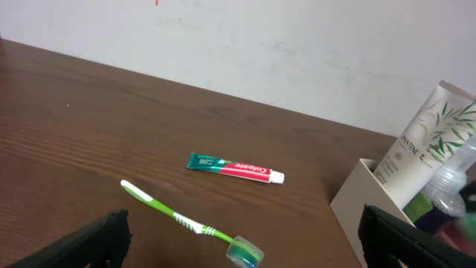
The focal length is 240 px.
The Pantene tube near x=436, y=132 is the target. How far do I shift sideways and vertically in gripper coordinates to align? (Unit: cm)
right by 19.7 centimetres; down by 3.1 centimetres
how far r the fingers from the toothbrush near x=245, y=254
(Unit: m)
approximately 0.181 metres
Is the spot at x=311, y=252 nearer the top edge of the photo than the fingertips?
no
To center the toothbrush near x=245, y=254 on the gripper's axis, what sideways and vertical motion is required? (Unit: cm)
right by 0.7 centimetres; down by 15.1 centimetres
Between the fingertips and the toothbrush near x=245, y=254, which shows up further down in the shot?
the toothbrush near x=245, y=254
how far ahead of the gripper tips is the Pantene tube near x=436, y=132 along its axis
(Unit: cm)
approximately 14.5 centimetres
